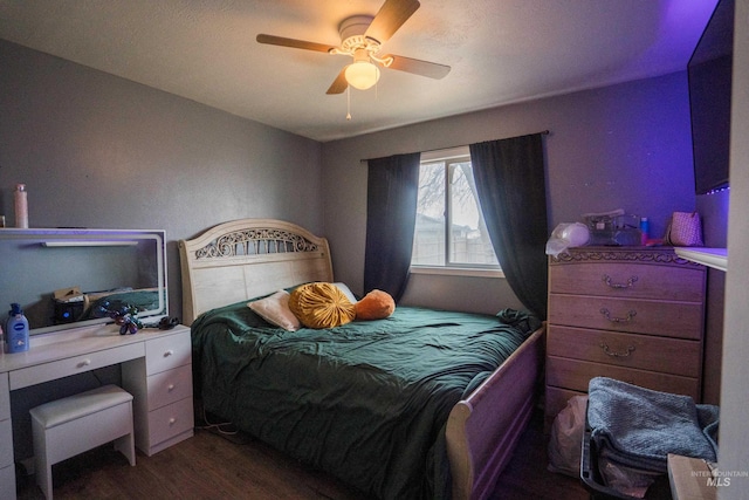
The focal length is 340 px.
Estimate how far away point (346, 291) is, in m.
3.24
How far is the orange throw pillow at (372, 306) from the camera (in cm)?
289.6
